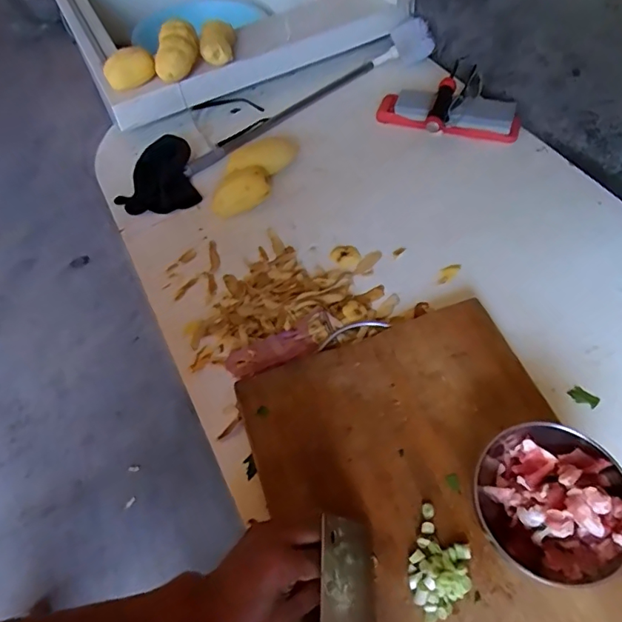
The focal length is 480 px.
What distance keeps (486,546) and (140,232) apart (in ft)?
2.162

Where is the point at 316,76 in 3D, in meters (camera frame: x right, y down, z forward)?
(0.011, -0.464, 0.952)

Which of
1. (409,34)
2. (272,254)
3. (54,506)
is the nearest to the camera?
(272,254)

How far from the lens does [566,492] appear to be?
1.427 feet

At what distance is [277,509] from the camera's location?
1.693 ft

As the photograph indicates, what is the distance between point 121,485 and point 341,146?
1129mm

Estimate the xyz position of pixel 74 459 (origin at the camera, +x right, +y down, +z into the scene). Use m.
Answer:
(-0.717, 0.450, 1.457)

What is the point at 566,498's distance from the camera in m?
0.430

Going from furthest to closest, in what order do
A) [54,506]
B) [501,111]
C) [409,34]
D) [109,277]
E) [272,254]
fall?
[109,277], [54,506], [409,34], [501,111], [272,254]

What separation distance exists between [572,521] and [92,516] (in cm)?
130.3

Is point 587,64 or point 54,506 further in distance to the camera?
point 54,506

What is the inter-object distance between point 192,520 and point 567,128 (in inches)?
50.22

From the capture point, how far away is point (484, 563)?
1.533 feet

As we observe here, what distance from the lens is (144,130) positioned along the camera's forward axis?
2.951 feet

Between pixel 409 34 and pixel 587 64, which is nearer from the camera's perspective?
pixel 587 64

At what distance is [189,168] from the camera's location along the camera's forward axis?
832 millimetres

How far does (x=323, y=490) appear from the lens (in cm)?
51.7

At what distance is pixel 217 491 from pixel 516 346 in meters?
1.033

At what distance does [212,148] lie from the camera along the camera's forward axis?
2.888 feet

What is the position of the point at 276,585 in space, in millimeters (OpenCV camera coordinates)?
(-28, 223, 391)

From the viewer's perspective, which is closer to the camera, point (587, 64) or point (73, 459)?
point (587, 64)

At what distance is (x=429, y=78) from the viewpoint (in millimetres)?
989

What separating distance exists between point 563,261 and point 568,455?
0.328m
